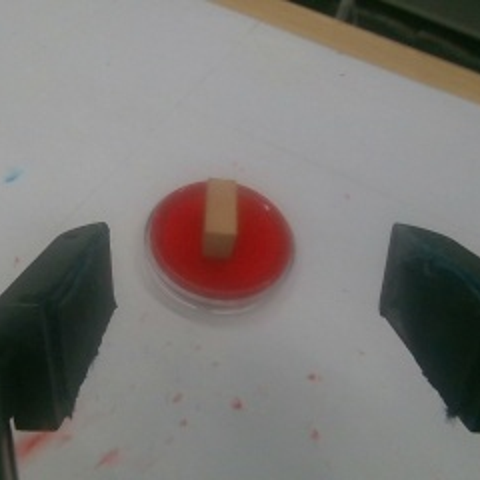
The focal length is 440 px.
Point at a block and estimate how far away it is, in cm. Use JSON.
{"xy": [221, 217], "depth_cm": 20.8}
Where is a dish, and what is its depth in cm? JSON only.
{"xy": [221, 281], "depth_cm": 21.3}
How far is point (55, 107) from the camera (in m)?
0.295
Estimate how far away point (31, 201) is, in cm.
24.7
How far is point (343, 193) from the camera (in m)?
0.283
